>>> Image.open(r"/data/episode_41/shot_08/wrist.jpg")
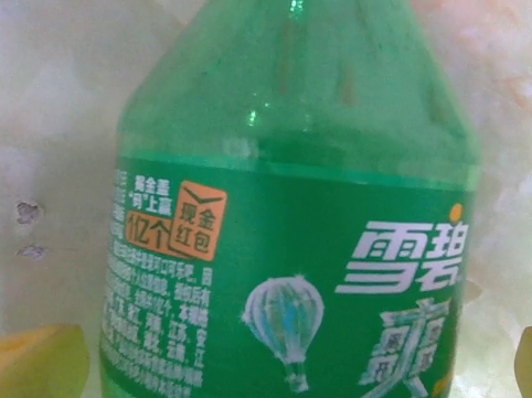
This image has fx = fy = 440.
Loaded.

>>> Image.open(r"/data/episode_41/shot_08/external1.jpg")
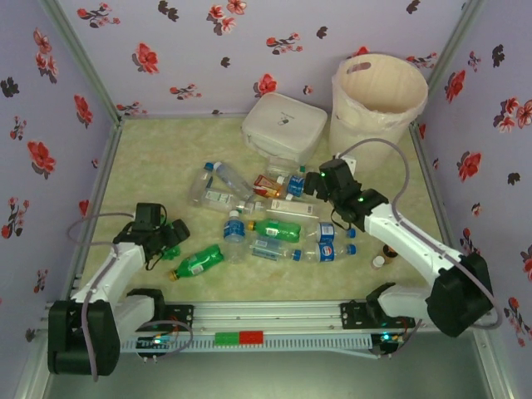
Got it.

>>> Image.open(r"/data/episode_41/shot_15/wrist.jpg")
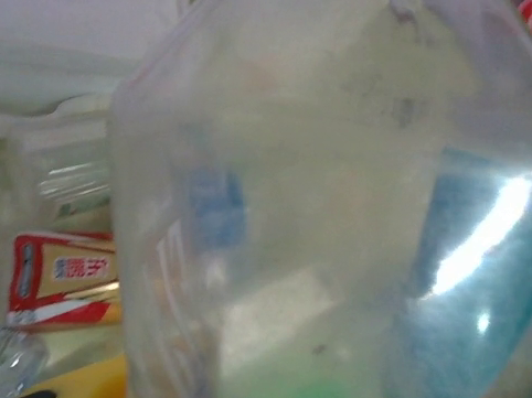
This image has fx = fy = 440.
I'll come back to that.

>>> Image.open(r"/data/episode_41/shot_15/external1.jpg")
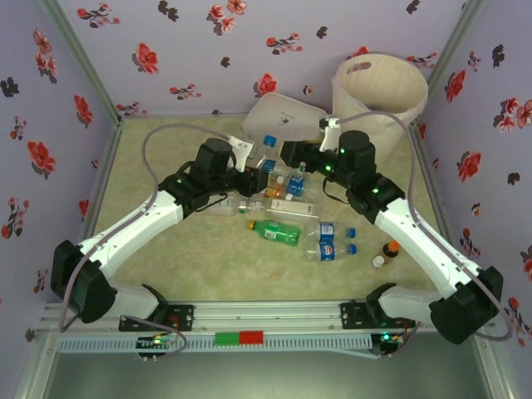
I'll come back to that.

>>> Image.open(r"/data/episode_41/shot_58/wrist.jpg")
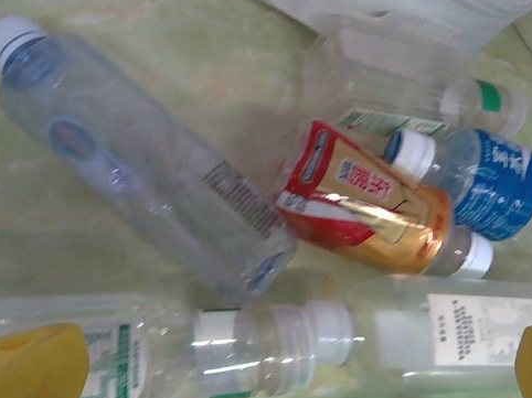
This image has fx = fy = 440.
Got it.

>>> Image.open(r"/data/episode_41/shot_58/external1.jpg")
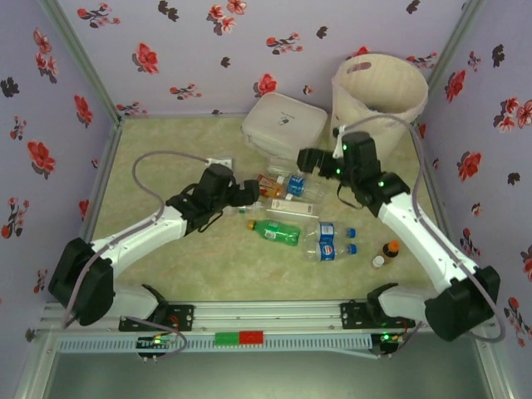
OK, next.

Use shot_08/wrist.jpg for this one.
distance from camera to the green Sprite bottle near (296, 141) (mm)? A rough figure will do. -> 69
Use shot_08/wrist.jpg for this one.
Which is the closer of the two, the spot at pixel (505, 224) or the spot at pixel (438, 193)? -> spot at pixel (438, 193)
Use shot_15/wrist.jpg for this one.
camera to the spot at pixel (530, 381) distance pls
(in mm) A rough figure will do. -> 64
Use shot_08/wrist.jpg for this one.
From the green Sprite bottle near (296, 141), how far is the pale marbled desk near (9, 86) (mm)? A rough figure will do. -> 71
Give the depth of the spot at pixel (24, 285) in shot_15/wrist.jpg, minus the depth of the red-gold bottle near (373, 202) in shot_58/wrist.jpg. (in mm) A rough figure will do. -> 37
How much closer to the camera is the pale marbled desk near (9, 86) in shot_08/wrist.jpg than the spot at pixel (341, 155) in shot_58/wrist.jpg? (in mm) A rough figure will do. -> 123
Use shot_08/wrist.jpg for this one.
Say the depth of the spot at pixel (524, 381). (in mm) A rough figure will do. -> 89
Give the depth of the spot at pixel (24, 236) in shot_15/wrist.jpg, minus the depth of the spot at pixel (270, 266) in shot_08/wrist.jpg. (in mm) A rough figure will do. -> 199
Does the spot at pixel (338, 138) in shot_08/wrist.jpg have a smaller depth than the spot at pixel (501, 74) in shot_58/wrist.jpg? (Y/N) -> Y
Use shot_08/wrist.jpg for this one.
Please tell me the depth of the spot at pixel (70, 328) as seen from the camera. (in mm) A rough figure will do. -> 93
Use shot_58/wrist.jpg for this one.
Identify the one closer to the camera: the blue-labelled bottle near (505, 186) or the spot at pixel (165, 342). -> spot at pixel (165, 342)
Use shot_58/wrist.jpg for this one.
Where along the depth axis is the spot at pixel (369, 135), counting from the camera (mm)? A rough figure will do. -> 269
